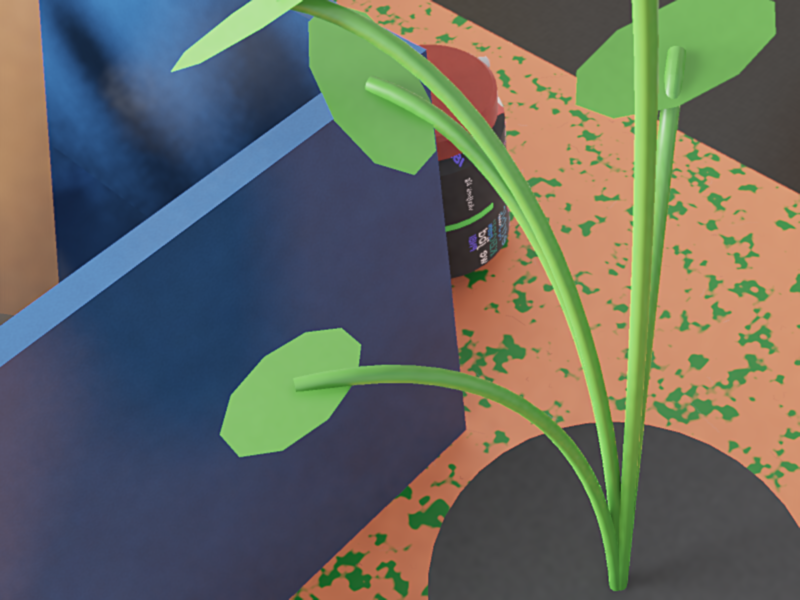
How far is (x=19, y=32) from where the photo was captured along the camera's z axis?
38.3 centimetres

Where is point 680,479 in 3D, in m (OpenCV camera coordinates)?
(0.093, 0.060, 0.386)

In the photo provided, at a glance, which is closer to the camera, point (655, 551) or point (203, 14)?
point (655, 551)

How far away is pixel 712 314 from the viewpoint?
22.30 inches

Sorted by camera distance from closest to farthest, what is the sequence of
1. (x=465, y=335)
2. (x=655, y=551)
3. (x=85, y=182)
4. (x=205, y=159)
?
(x=655, y=551), (x=205, y=159), (x=465, y=335), (x=85, y=182)

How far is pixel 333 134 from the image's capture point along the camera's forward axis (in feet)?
1.173

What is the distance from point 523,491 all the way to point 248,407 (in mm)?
167

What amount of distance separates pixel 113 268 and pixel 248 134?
16.9 centimetres

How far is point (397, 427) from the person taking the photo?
0.487 m

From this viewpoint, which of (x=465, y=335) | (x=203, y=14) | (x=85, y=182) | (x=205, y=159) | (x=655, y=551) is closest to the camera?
(x=655, y=551)

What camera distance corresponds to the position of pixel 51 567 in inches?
14.28

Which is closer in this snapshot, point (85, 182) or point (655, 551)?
point (655, 551)

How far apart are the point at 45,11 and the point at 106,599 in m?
0.303

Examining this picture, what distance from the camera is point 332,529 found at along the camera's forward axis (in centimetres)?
49.0

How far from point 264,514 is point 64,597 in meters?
0.089

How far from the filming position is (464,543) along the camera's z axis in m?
0.379

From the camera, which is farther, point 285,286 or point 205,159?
point 205,159

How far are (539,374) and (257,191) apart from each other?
0.246 meters

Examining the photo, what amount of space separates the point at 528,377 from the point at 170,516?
0.701 ft

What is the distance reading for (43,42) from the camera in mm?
591

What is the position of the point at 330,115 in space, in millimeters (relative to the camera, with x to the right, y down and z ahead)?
(-21, -56, 355)

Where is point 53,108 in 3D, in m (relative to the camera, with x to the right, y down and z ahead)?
(-0.193, -0.107, 0.647)

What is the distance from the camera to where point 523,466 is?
0.396m
